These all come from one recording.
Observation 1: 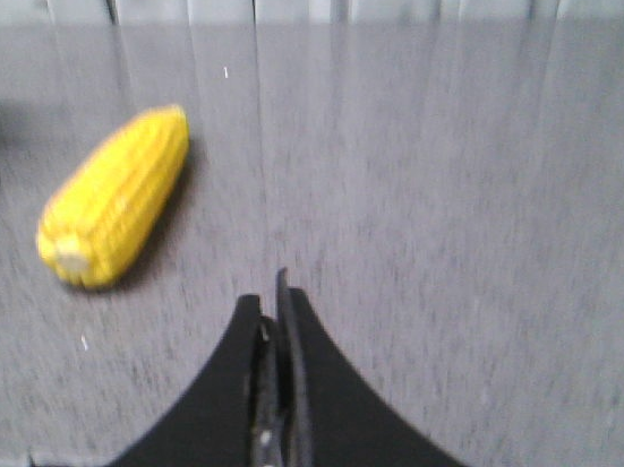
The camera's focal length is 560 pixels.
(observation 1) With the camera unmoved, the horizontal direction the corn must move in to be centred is right.
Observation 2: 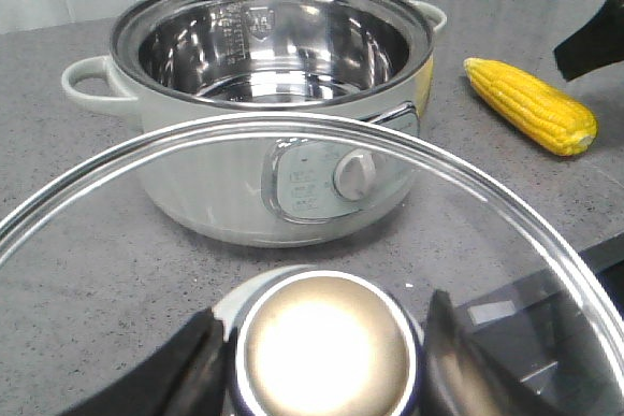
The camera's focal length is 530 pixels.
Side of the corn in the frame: right.
